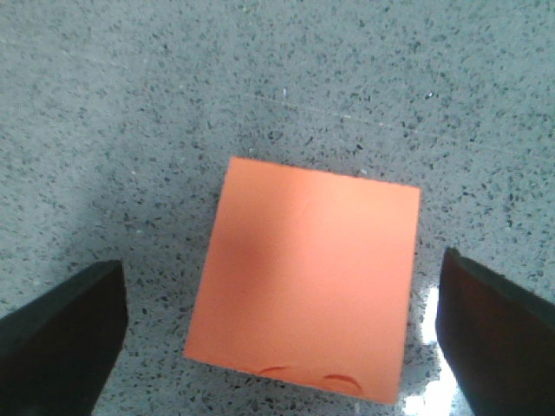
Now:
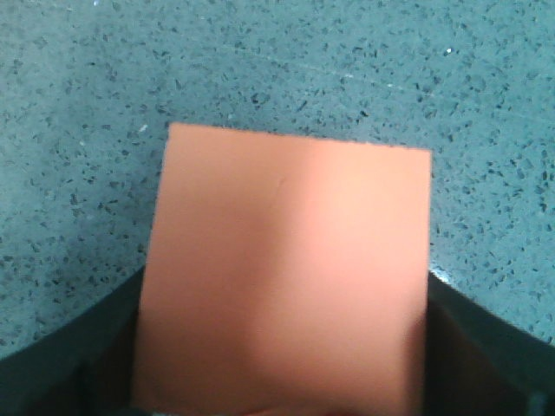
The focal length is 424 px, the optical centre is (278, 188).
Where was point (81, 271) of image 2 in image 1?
[132, 275]
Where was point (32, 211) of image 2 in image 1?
[93, 227]
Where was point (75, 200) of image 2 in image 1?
[127, 218]
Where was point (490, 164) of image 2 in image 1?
[464, 187]
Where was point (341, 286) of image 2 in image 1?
[328, 275]
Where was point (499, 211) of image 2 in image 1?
[472, 227]
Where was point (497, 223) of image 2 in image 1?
[471, 236]
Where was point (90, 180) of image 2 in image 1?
[139, 202]
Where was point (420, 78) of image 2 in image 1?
[406, 117]
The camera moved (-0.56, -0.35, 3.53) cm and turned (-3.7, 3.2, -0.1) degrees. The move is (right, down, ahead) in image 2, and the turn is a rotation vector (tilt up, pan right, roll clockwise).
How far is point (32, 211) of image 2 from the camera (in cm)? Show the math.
Same point in image 1: (93, 227)
Lens distortion: small
Corrected for the turn = (93, 227) rotated by (3.7, -3.2, 0.1) degrees = (65, 200)
Shift in x = 65 - 32 = 33 px
Pixels from centre = 65 - 278 = -213 px
Depth = (focal length * move right - pixels from centre * move ahead) / shift = (424 * (-0.56) - (-213) * 3.53) / 33 = (-237.44 - (-751.89)) / 33 = 514.45 / 33 = 15.6 cm
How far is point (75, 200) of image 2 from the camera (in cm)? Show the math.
Same point in image 1: (127, 218)
Lens distortion: small
Corrected for the turn = (127, 218) rotated by (3.7, -3.2, 0.1) degrees = (100, 191)
Shift in x = 100 - 75 = 25 px
Pixels from centre = 100 - 278 = -178 px
Depth = (focal length * move right - pixels from centre * move ahead) / shift = (424 * (-0.56) - (-178) * 3.53) / 25 = (-237.44 - (-628.34)) / 25 = 390.9 / 25 = 15.6 cm
